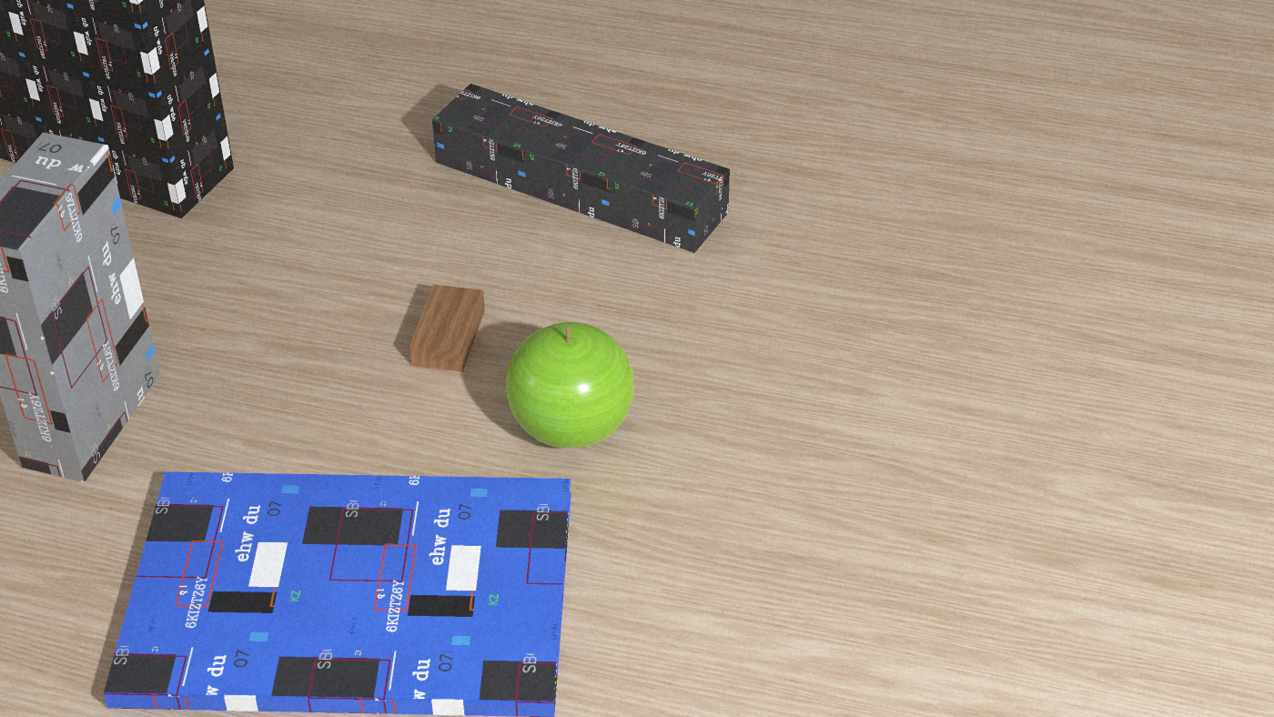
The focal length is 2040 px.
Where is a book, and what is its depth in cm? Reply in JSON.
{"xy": [348, 596], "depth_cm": 107.5}
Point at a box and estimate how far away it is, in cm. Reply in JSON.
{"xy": [68, 308], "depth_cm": 109.6}
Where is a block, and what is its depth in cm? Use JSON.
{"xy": [447, 328], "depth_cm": 122.2}
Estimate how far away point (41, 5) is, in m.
1.256
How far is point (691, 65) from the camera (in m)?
1.452
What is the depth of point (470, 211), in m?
1.331
